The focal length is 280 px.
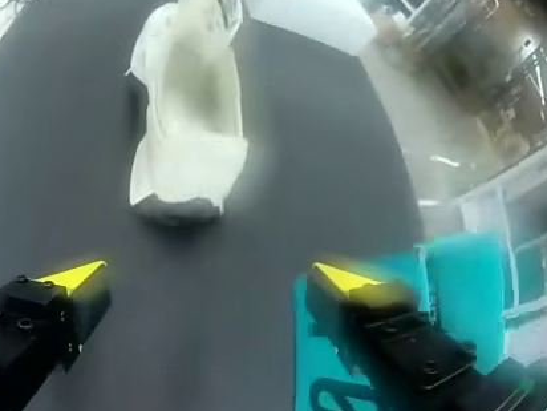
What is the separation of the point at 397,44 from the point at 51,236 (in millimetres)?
3674

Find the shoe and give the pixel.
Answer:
(189, 103)

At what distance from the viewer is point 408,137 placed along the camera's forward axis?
7.890 feet

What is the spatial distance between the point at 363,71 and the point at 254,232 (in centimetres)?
49.4

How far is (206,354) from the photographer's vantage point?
0.232 meters

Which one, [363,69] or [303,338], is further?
[363,69]

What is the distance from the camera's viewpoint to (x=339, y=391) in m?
0.213

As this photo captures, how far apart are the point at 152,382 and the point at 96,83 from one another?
0.319 metres

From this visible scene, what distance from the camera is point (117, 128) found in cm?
24.8

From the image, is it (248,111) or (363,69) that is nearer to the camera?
(248,111)

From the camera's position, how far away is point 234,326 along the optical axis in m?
0.254

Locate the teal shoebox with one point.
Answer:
[328, 409]

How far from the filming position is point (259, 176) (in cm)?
32.2

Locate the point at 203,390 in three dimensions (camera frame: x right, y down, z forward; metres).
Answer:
(-0.054, 0.178, 0.219)

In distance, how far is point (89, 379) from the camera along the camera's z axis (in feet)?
0.555

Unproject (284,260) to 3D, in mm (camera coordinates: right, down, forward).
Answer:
(14, 60, 305)

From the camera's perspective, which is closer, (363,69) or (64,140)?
(64,140)

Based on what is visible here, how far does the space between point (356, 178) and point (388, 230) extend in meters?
0.099

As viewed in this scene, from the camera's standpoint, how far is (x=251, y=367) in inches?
9.84
